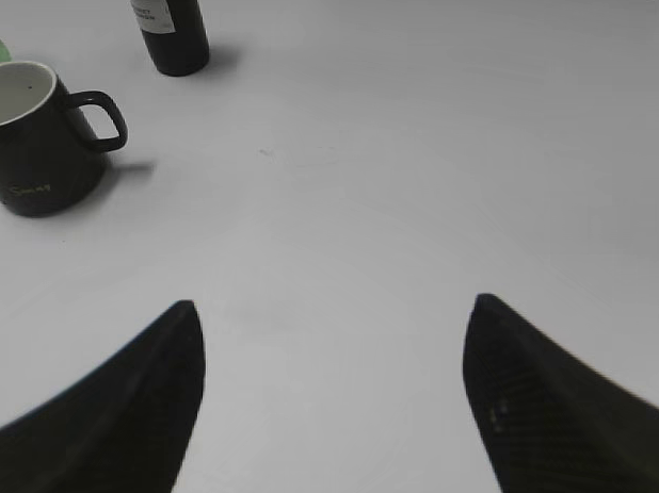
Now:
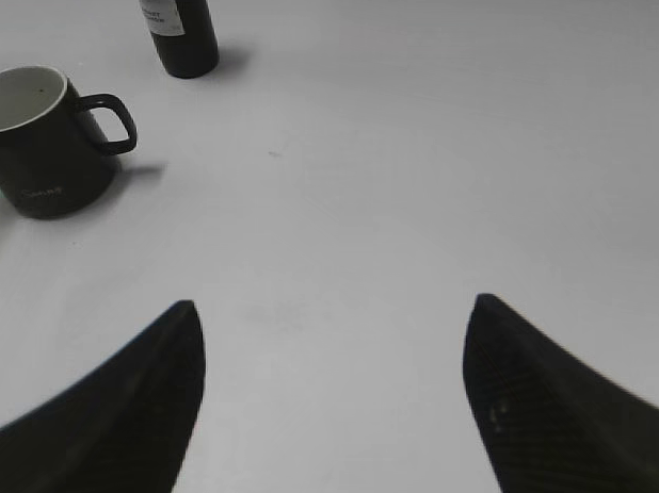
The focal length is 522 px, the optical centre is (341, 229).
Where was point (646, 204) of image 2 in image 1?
[634, 204]
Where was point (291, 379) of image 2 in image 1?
[280, 377]
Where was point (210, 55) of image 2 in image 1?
[201, 53]
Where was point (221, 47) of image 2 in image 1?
[212, 45]
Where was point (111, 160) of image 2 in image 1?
[100, 157]
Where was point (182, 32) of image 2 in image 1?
[173, 30]
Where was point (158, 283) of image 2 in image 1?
[147, 281]
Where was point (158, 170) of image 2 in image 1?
[148, 168]
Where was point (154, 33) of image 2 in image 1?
[144, 31]
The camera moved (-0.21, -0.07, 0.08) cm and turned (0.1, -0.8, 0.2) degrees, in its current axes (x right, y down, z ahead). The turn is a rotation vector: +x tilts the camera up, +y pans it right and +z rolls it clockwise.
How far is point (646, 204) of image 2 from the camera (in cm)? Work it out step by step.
Match in image 1: (634, 204)
Lens distortion: small
Corrected for the turn = (634, 204) rotated by (-0.1, 0.8, -0.2) degrees = (644, 204)
Shift in x = 644 − 646 = -2 px, too small to triangulate
Estimated depth ≈ 40.3 cm
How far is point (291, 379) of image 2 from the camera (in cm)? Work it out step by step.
Match in image 1: (280, 377)
Lens distortion: small
Corrected for the turn = (280, 377) rotated by (-0.1, 0.8, -0.2) degrees = (288, 378)
Shift in x = 288 − 291 = -3 px, too small to triangulate
Estimated depth ≈ 32.9 cm
